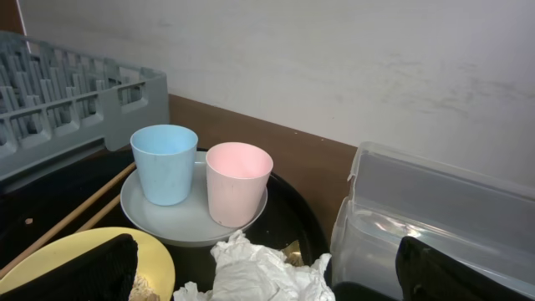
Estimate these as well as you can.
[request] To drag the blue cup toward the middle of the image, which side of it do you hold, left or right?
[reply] right
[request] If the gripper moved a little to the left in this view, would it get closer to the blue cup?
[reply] yes
